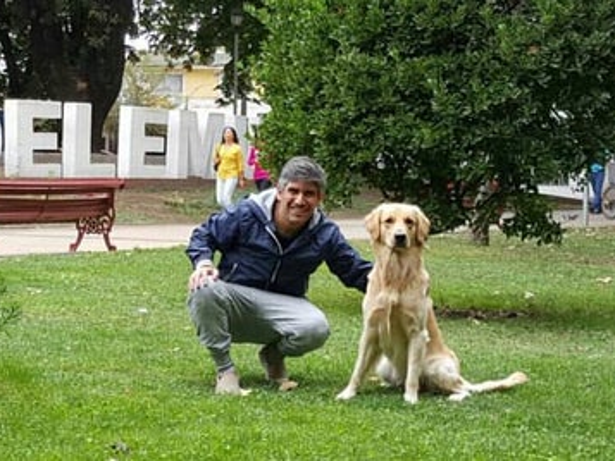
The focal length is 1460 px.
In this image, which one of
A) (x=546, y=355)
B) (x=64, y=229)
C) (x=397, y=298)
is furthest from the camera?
(x=64, y=229)

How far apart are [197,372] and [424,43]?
4621 millimetres

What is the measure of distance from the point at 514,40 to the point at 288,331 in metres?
4.88

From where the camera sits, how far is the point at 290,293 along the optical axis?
25.9 ft

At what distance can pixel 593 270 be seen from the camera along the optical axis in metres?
18.7

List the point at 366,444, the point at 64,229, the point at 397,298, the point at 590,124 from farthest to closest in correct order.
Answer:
the point at 64,229
the point at 590,124
the point at 397,298
the point at 366,444

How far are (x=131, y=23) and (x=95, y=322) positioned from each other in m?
26.9

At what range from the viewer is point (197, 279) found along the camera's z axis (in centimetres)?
732

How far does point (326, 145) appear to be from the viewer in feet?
40.3

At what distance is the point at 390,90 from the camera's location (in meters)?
12.0

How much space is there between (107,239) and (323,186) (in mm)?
12576

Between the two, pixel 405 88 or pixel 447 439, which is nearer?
pixel 447 439

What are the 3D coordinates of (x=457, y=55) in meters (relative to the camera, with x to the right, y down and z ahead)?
(1.22, -1.43, 12.04)

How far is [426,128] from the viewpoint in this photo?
11.8m

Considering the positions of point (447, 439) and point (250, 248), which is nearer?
point (447, 439)

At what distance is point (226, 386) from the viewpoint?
754 centimetres

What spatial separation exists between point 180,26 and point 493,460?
116ft

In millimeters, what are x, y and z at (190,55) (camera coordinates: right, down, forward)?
(-3418, -5114, 42488)

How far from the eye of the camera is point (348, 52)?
12.1 m

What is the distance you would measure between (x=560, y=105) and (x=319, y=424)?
6214mm

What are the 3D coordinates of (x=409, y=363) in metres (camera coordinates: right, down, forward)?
(0.52, 0.68, 7.49)

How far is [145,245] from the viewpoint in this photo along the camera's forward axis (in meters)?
21.4
